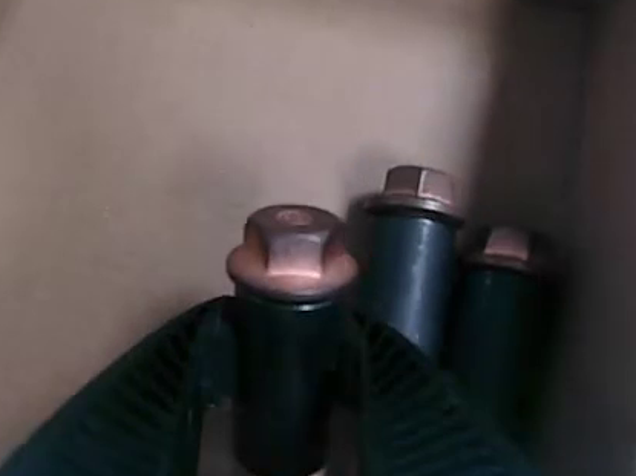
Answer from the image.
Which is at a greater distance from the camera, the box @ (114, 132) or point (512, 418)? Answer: The box @ (114, 132)
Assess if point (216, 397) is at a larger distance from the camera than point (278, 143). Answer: No
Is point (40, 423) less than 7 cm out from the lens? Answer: No
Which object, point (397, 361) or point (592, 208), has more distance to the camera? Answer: Point (592, 208)
